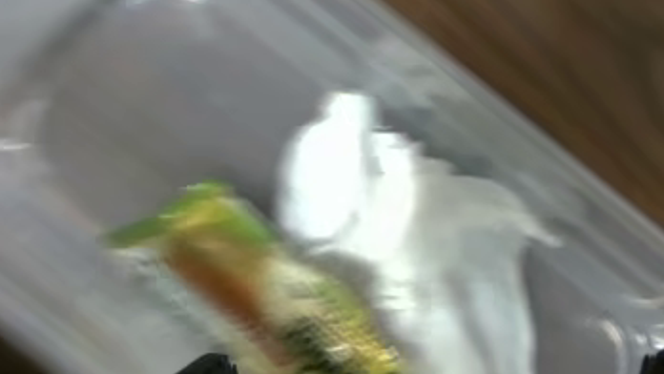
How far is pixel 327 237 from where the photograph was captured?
0.254 metres

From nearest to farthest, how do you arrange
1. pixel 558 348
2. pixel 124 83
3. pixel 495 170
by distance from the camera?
1. pixel 495 170
2. pixel 558 348
3. pixel 124 83

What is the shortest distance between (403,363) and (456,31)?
0.532 ft

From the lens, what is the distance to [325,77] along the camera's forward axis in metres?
0.294

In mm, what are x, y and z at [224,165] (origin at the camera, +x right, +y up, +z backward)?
(-47, 10, -291)

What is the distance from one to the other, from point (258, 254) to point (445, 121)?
0.090 m

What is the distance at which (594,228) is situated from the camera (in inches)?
8.74

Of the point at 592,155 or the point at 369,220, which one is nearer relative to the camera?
the point at 369,220

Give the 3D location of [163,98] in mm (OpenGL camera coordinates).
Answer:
(-74, 40, -294)

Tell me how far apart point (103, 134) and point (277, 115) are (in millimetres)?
75

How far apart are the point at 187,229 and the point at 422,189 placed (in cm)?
9.6

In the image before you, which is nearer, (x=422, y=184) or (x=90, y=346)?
(x=422, y=184)

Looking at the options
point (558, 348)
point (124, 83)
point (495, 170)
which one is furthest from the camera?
point (124, 83)

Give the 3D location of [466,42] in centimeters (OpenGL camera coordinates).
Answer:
(6.7, 7.2, -30.1)

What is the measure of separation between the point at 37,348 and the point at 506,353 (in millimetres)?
196

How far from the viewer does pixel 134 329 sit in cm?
28.2

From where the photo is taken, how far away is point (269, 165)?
290mm

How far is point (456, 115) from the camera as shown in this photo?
0.217 meters

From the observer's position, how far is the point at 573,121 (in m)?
0.295

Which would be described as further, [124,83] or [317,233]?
[124,83]

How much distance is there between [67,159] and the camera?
291 millimetres

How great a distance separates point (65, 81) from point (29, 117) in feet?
0.071

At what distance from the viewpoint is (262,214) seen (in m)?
0.287
